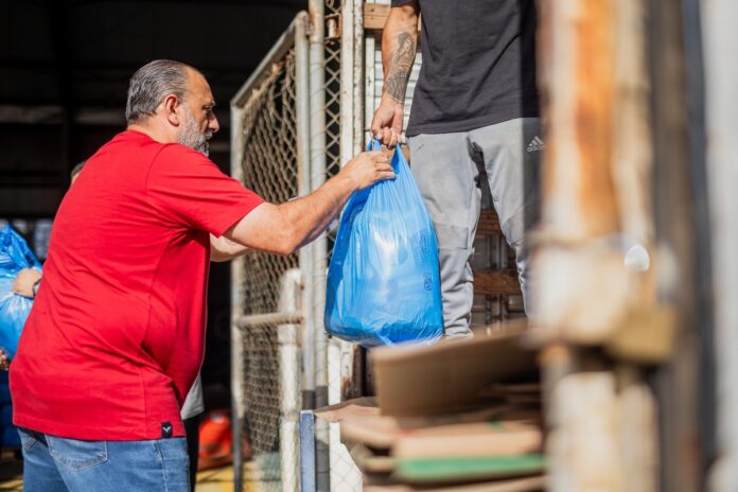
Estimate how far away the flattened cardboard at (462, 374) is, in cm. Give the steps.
Endpoints: (375, 388), (536, 355)
Real size ≈ 32.1 cm
Size in pixels = √((536 − 375)² + (388 − 355)²) = 164 px
Focal length ≈ 900 px
Distance = focal length × real size ÷ size in pixels = 900 × 32.1 ÷ 164 = 176.2 cm
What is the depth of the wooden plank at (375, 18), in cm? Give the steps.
Endpoints: (376, 3), (376, 30)
Real size ≈ 12.3 cm
Size in pixels = 30 − 3 = 27 px
Distance = focal length × real size ÷ size in pixels = 900 × 12.3 ÷ 27 = 410.0 cm
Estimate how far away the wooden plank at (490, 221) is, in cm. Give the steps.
Endpoints: (488, 208), (488, 235)
Real size ≈ 11.8 cm
Size in pixels = 235 − 208 = 27 px
Distance = focal length × real size ÷ size in pixels = 900 × 11.8 ÷ 27 = 393.3 cm
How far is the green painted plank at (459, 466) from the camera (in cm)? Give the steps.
Endpoints: (393, 471), (544, 466)
Real size ≈ 27.2 cm
Size in pixels = √((544 − 393)² + (471 − 466)²) = 151 px
Distance = focal length × real size ÷ size in pixels = 900 × 27.2 ÷ 151 = 162.1 cm
